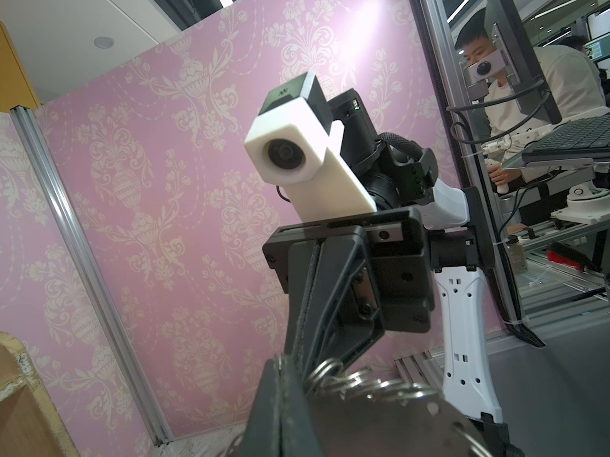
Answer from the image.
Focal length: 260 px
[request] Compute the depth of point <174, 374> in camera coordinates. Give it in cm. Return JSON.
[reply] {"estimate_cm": 73.6}
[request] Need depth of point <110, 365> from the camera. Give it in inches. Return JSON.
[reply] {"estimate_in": 26.3}
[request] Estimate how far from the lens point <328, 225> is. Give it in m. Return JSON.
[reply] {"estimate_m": 0.171}
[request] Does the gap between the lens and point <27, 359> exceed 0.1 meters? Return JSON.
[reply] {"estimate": true}
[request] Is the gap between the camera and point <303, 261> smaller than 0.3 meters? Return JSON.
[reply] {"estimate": true}
